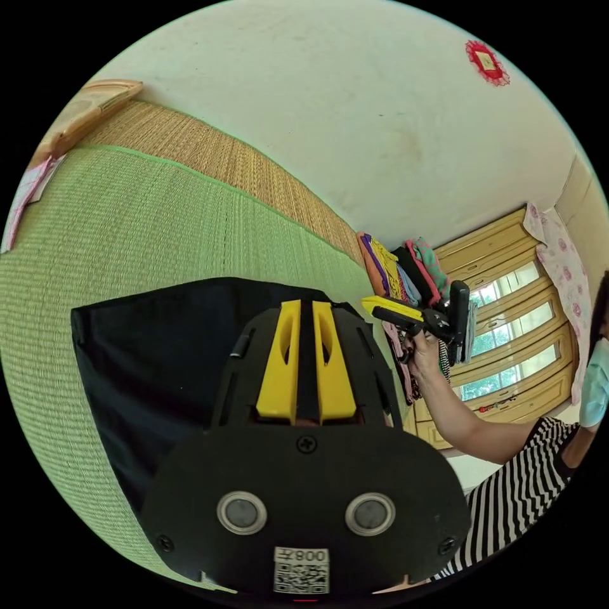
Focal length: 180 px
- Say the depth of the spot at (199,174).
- approximately 24.8 cm
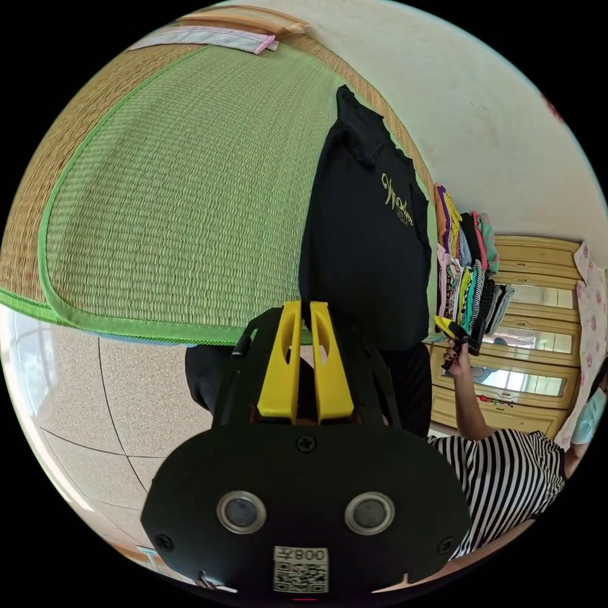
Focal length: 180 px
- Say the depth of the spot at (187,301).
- approximately 13.3 cm
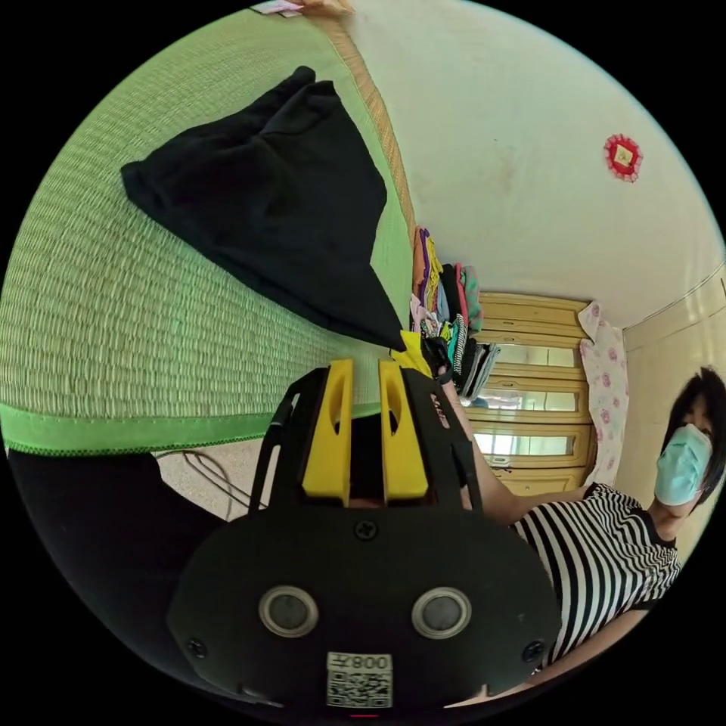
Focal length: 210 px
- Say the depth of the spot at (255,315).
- approximately 14.4 cm
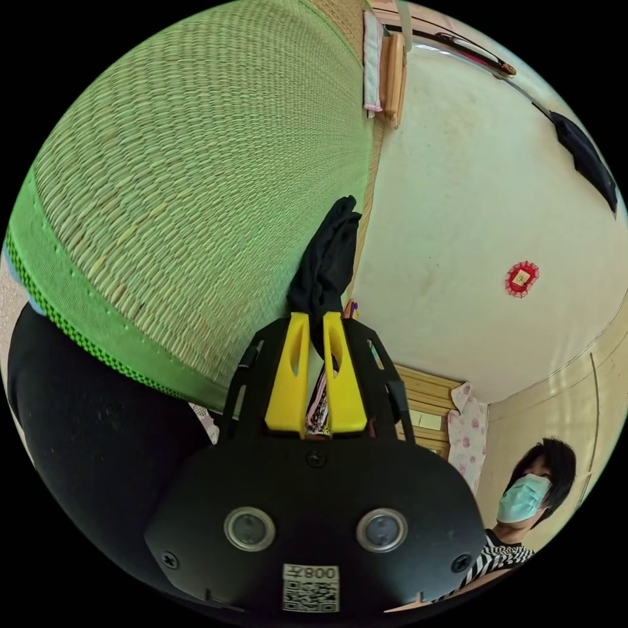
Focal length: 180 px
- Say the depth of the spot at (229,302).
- approximately 10.7 cm
